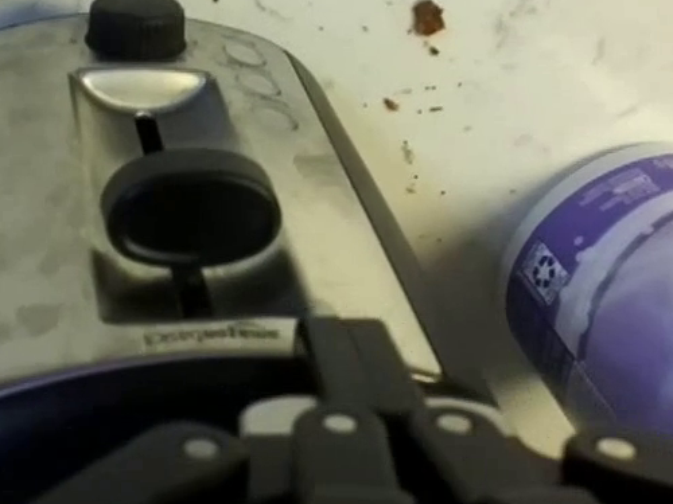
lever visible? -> yep
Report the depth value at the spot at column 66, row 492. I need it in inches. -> 4.3 in
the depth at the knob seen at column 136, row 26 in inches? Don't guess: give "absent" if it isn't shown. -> 10.8 in
